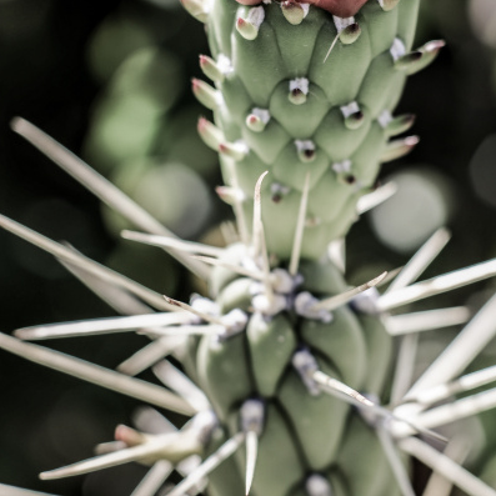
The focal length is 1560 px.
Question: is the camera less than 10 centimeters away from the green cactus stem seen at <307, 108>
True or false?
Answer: false

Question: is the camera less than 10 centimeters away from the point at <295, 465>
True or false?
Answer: false

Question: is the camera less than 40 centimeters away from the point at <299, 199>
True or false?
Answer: true

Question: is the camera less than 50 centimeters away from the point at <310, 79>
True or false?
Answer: true

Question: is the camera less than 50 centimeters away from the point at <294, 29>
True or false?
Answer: true

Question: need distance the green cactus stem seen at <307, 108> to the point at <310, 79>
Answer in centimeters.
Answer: roughly 0.4 centimeters

